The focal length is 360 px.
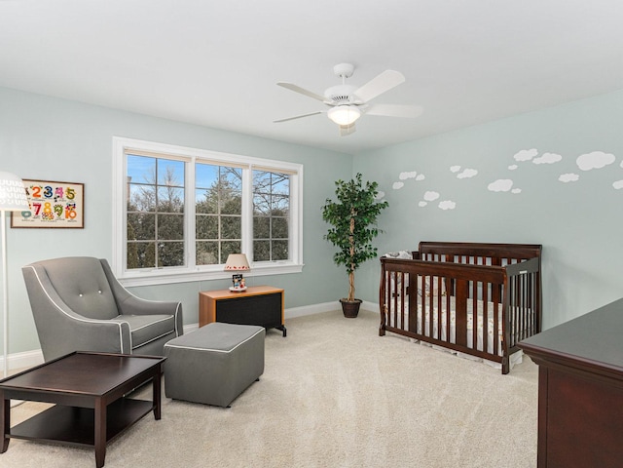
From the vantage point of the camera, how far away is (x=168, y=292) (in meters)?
3.87

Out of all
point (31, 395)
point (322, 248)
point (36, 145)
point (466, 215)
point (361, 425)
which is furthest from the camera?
point (322, 248)

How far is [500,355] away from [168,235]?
3.41 meters

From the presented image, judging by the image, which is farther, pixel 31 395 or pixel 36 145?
pixel 36 145

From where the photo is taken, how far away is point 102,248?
11.4 feet

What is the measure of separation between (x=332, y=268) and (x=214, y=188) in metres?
2.07

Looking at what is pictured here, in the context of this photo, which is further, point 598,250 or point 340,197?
point 340,197

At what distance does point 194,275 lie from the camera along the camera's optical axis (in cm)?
402

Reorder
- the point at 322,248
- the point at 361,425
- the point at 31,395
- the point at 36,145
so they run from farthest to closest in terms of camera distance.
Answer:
the point at 322,248
the point at 36,145
the point at 361,425
the point at 31,395

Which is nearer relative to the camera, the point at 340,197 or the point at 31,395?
the point at 31,395

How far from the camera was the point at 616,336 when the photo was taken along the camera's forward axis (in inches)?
39.9

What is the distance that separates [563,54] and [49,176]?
4104mm

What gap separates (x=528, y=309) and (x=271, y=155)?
3308 mm

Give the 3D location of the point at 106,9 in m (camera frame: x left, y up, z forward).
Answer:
(1.09, 1.19, 1.93)

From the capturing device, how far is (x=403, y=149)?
485 cm

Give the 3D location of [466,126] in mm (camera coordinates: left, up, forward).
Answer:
(-1756, 1217, 4105)

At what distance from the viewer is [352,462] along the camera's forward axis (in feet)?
5.89

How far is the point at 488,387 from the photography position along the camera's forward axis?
8.76 ft

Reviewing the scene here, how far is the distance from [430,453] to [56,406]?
2.20 m

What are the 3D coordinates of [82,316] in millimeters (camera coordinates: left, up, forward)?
(1641, -589, 2598)

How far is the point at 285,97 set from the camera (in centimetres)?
320

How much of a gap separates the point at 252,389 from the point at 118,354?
937 mm

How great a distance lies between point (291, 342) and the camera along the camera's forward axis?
12.3 feet
